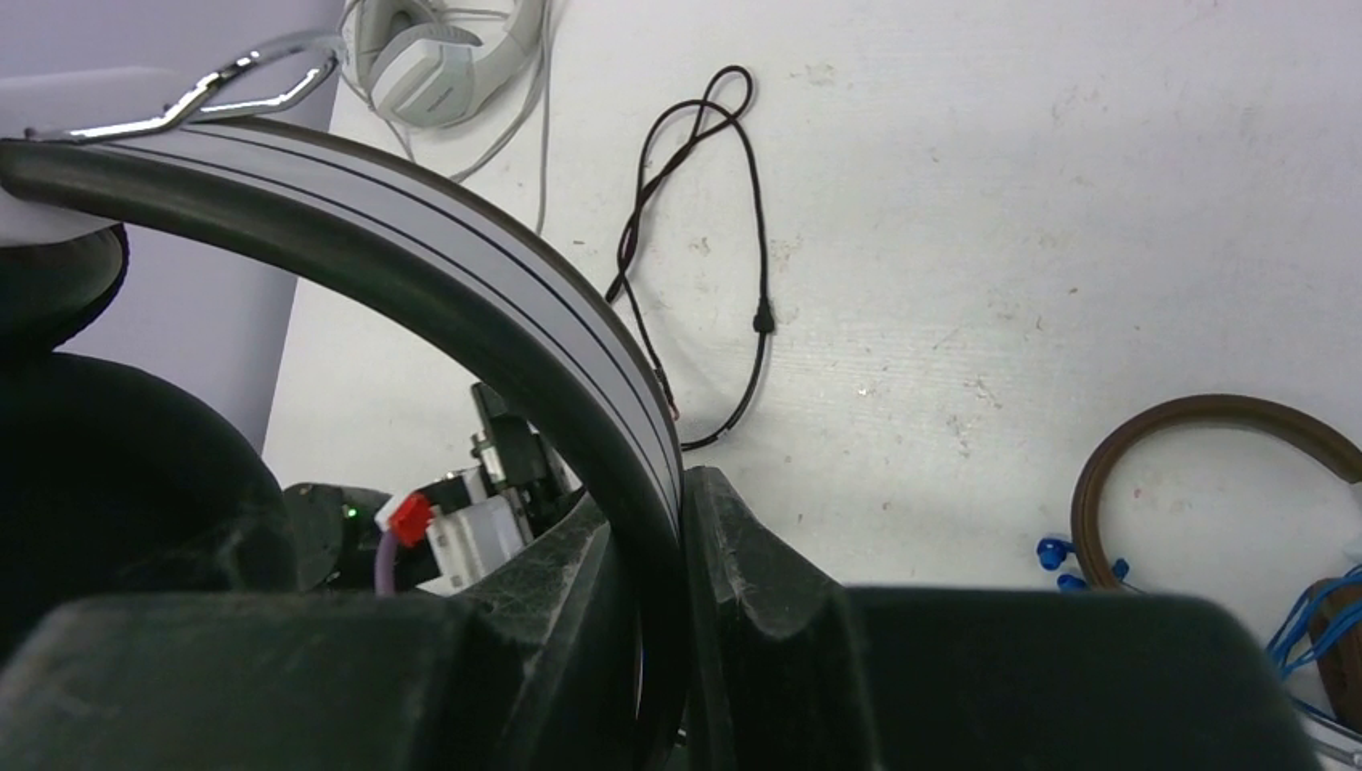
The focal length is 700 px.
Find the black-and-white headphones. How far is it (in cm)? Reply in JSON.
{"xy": [428, 68], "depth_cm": 62.9}
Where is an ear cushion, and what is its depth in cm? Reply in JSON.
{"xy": [138, 498], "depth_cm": 15.3}
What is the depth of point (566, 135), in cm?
65.3
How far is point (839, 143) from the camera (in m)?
0.530
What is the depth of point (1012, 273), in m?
0.465
